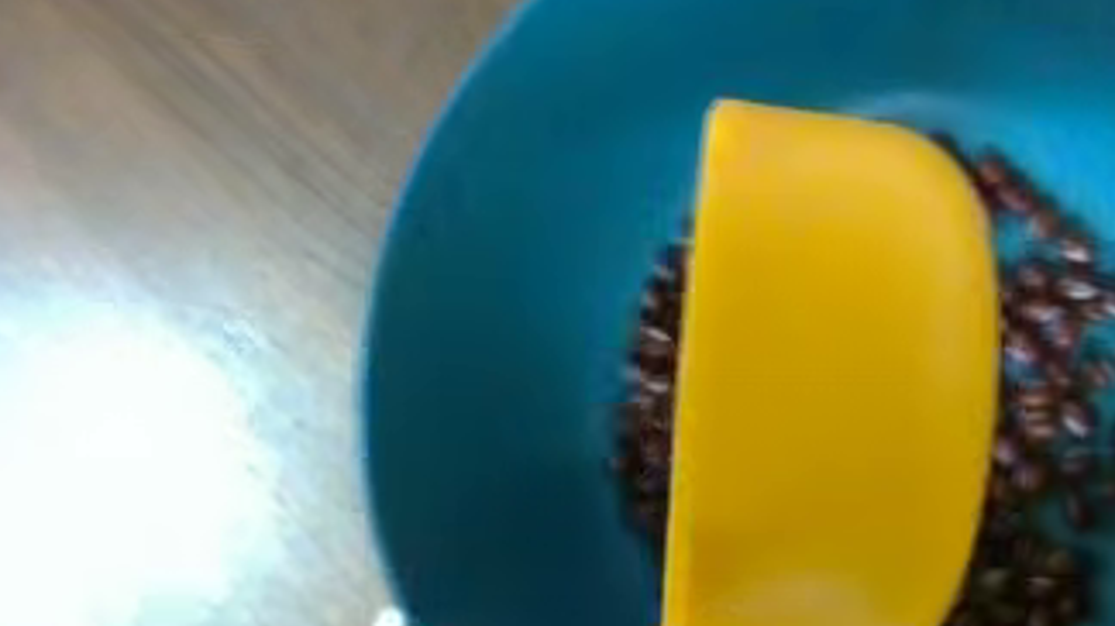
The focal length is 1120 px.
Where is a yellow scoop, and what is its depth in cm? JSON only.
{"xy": [837, 386], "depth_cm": 10.2}
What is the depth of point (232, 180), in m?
0.359
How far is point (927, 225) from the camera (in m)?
0.107
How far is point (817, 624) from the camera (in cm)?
10.4
